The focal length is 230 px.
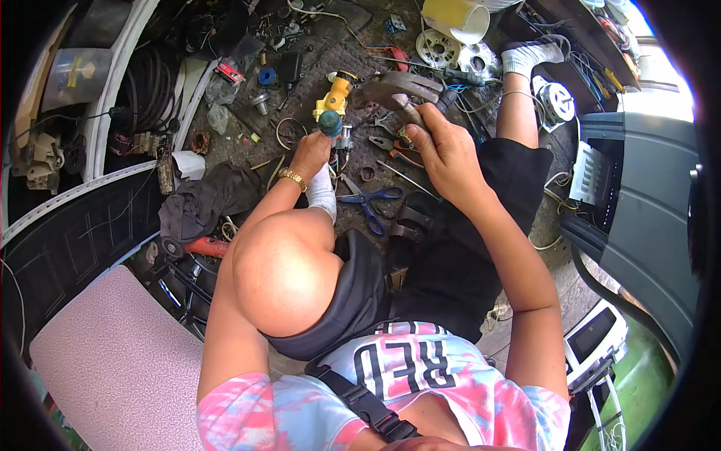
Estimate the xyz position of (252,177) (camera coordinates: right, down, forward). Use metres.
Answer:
(-0.302, -0.147, 0.648)

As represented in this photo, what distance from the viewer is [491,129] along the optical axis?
1.695 feet

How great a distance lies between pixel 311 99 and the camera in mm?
557

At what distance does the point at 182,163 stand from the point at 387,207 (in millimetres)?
625

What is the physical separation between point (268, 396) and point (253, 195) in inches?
24.08

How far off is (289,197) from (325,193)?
14.8 cm

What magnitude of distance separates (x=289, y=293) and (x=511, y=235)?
0.255 m

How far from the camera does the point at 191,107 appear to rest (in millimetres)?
545

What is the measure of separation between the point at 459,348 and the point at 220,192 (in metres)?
0.708

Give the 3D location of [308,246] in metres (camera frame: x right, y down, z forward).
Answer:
(-0.044, 0.020, 0.232)

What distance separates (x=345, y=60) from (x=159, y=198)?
0.789 meters

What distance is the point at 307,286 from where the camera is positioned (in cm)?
20.0

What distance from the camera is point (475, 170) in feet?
0.751

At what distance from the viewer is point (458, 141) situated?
213mm

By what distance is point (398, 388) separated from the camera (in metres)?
0.195

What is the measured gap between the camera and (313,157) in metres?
0.435

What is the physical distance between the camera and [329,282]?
0.225 meters

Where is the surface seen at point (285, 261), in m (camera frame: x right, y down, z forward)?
(-0.058, 0.031, 0.197)
